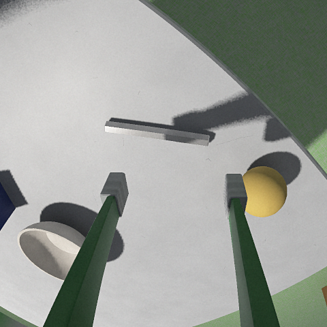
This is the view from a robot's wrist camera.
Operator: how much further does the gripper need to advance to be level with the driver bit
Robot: ~4.3 cm.
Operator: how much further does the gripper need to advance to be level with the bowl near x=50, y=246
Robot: ~4.5 cm.
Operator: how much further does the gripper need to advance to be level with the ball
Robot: ~1.4 cm.
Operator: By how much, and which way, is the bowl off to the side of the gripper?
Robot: Left 16.8 cm.
